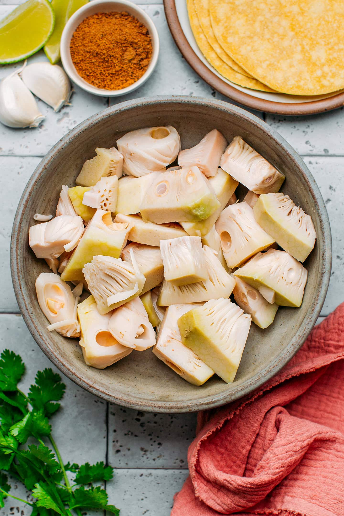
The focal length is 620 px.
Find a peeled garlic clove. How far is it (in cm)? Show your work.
Pixel: (48, 83)
Edges: (26, 66), (68, 100)
Size in pixels = sqrt((68 - 26)**2 + (100 - 66)**2) = 54 px
Actual size ~ 4.1 cm
Depth = focal length * actual size / size in pixels = 620 * 4.1 / 54 = 47.1 cm
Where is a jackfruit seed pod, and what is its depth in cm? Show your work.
Pixel: (98, 337)
Edges: (83, 301), (109, 365)
Size in pixels = sqrt((109 - 83)**2 + (365 - 301)**2) = 69 px
Actual size ~ 4.6 cm
Depth = focal length * actual size / size in pixels = 620 * 4.6 / 69 = 41.3 cm
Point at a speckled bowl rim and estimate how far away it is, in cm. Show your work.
Pixel: (258, 376)
Edges: (10, 255), (330, 273)
Size in pixels = sqrt((330 - 10)**2 + (273 - 255)**2) = 321 px
Actual size ~ 20.7 cm
Depth = focal length * actual size / size in pixels = 620 * 20.7 / 321 = 40.0 cm
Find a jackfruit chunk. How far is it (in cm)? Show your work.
Pixel: (217, 335)
Edges: (203, 304), (234, 376)
Size in pixels = sqrt((234 - 203)**2 + (376 - 304)**2) = 78 px
Actual size ~ 5.1 cm
Depth = focal length * actual size / size in pixels = 620 * 5.1 / 78 = 40.5 cm
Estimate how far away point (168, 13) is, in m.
0.468
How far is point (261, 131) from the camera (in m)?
0.415
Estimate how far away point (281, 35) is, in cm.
46.3
